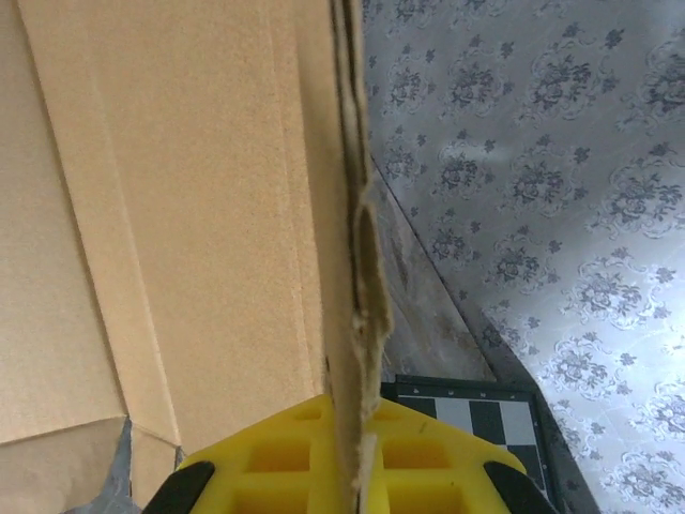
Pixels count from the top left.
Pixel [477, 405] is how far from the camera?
Approx. 40.2 cm.
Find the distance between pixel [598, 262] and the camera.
Approx. 36.3 cm.
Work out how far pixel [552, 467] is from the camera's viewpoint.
Approx. 41.1 cm.
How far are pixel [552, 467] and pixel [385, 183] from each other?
Approx. 36.1 cm.
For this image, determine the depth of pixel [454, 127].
Approx. 43.7 cm.
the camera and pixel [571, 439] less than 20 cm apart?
No.
